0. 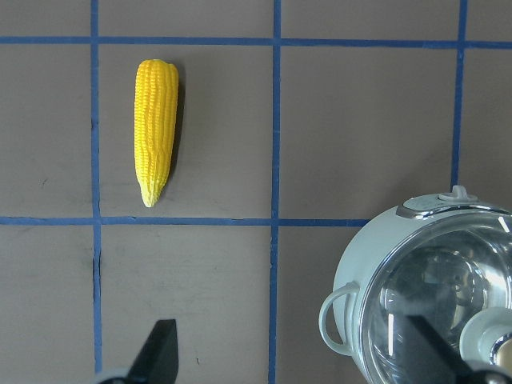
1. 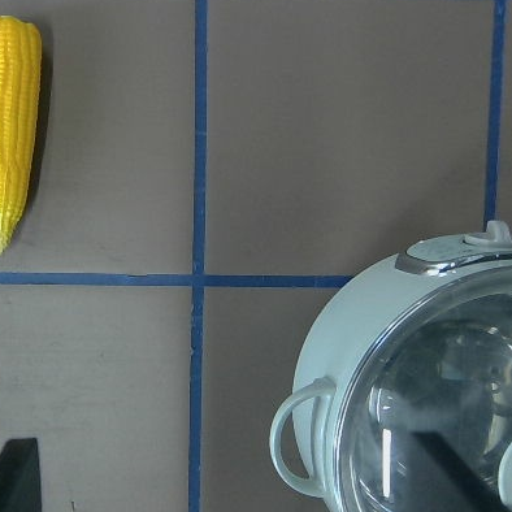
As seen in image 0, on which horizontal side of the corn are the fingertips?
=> Right.
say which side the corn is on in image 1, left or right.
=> Left.
